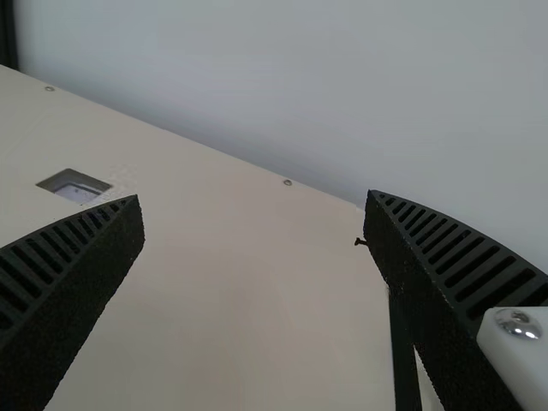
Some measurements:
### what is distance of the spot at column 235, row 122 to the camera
About 60.3 cm

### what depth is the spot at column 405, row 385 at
About 29.9 cm

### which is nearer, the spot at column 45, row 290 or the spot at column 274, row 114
The spot at column 45, row 290

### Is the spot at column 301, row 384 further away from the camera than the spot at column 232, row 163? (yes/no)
No

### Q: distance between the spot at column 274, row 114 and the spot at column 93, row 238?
About 51.8 cm

